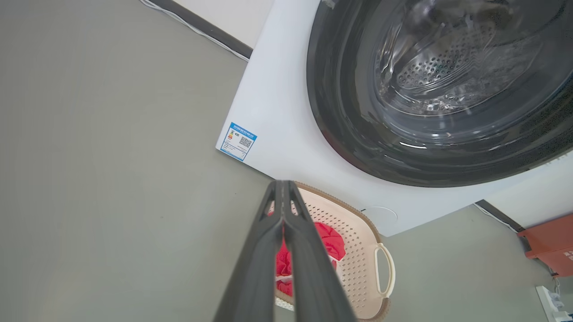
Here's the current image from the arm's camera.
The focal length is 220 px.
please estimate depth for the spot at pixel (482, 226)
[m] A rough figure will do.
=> 1.02 meters
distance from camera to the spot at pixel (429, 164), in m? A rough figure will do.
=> 0.42 meters
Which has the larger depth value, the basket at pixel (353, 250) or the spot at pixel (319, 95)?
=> the basket at pixel (353, 250)
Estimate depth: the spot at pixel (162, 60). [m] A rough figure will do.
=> 0.69 meters
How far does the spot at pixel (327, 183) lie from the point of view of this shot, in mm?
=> 563 millimeters
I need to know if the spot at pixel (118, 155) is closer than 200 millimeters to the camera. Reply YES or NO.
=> NO
